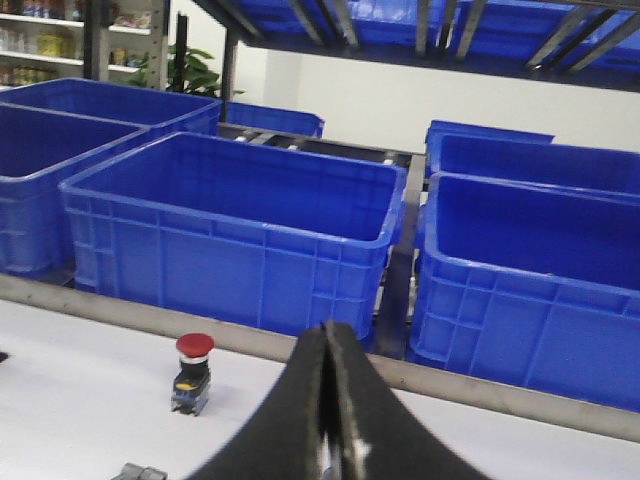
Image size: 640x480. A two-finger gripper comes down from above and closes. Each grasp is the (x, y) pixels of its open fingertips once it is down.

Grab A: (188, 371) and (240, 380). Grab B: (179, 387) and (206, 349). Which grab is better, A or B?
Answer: B

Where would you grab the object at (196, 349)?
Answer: [[164, 369], [222, 367]]

